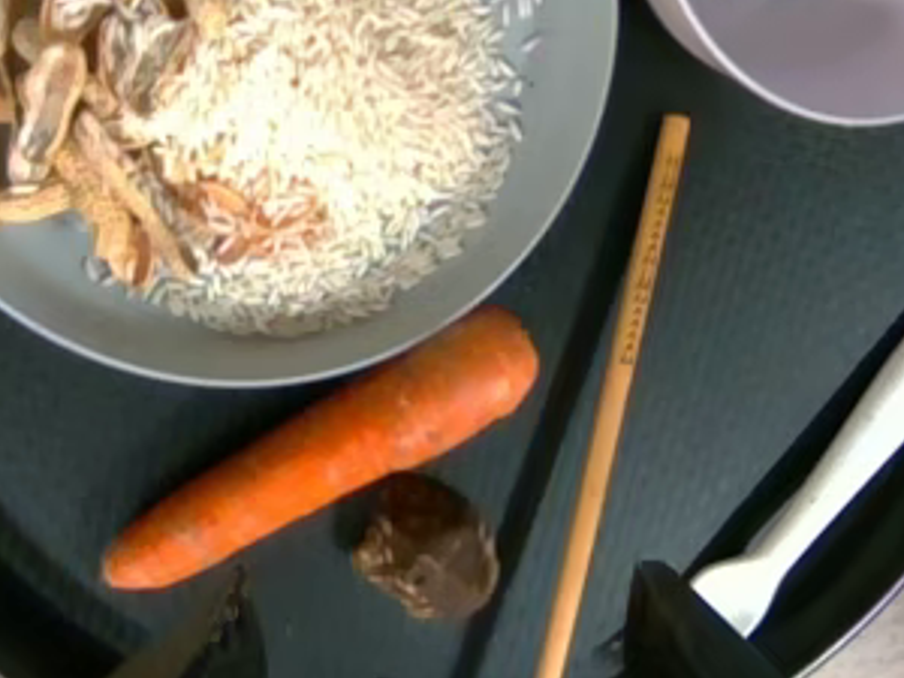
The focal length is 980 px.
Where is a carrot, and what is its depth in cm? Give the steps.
Location: (332, 450)
Edges: (107, 580), (531, 343)
Size in pixels = √((531 - 107)² + (580 - 343)²) = 486 px
Real size ≈ 13.0 cm
Depth = focal length × real size / size in pixels = 980 × 13.0 / 486 = 26.2 cm
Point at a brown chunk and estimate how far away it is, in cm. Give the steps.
Location: (426, 546)
Edges: (371, 505), (488, 594)
Size in pixels = √((488 - 371)² + (594 - 505)²) = 147 px
Real size ≈ 4.2 cm
Depth = focal length × real size / size in pixels = 980 × 4.2 / 147 = 28.0 cm
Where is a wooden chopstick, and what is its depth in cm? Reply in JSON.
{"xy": [607, 450], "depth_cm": 28.4}
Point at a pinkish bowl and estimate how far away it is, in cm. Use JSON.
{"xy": [812, 61], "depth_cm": 25.4}
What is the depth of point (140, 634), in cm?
27.8
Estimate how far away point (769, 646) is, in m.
0.318
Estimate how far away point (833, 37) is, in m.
0.260
